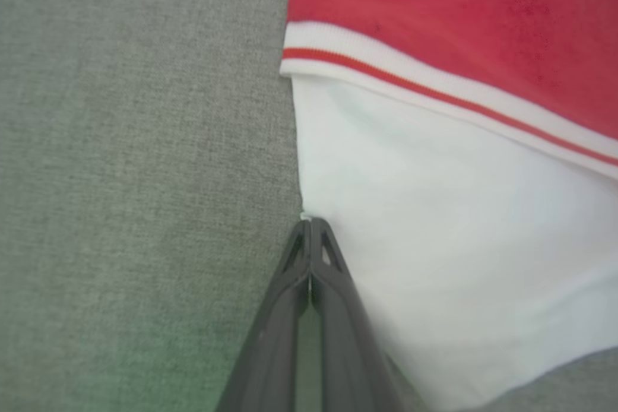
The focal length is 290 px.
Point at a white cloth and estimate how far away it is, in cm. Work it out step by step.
Location: (503, 246)
Edge pixels: (414, 385), (509, 140)
Apparent size = √((509 − 414)² + (385 − 140)²) = 263 px
Physical size ≈ 9.4 cm
Distance = focal length × physical size / apparent size = 290 × 9.4 / 263 = 10.4 cm
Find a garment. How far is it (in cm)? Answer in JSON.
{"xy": [492, 183], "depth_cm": 10.2}
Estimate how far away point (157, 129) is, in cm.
10.0
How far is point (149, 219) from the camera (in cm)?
9.3
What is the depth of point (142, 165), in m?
0.097
